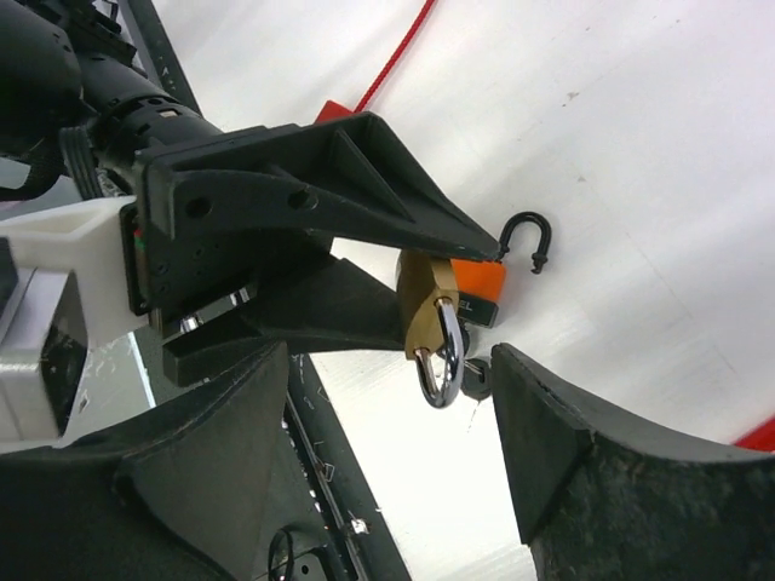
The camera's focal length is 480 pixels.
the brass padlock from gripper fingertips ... 4.0 cm
